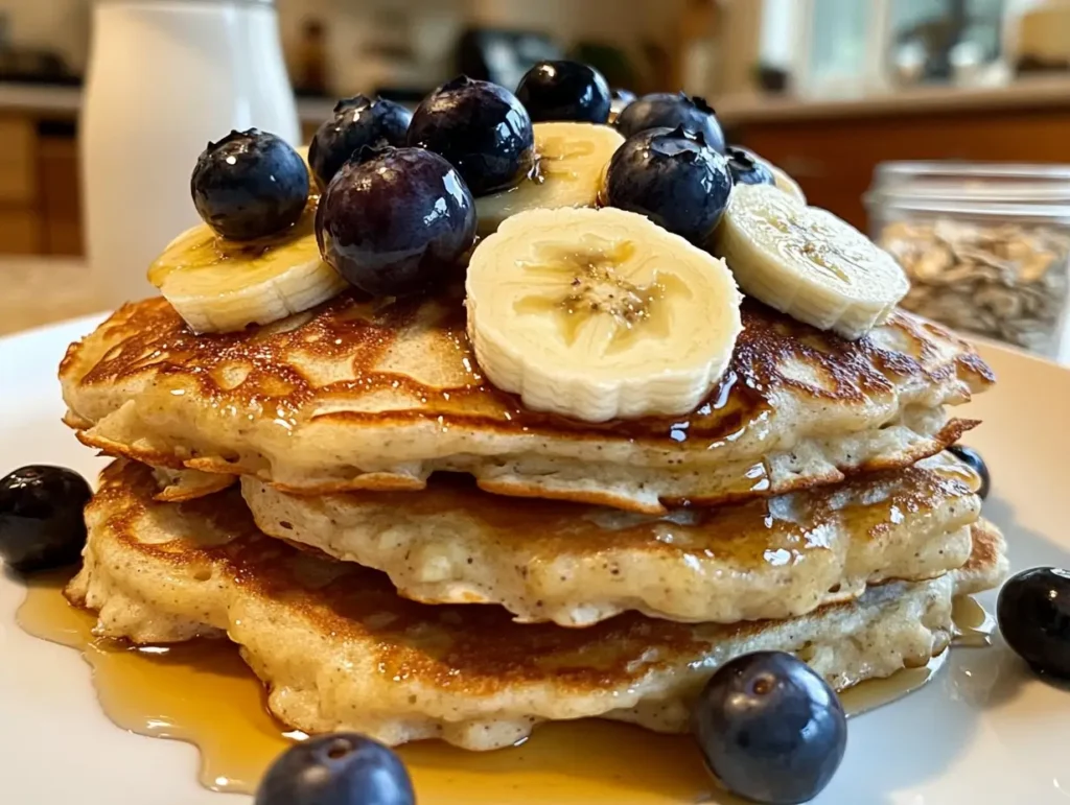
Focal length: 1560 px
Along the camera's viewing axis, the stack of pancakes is 18.8 centimeters out.
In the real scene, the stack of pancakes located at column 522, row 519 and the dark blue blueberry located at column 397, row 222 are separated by 3.9 centimeters, point to point.
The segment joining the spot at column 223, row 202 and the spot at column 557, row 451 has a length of 6.0 centimeters.
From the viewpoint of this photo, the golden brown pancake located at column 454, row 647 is 19.0 centimeters away.
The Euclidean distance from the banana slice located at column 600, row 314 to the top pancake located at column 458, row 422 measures 2.1 centimeters.
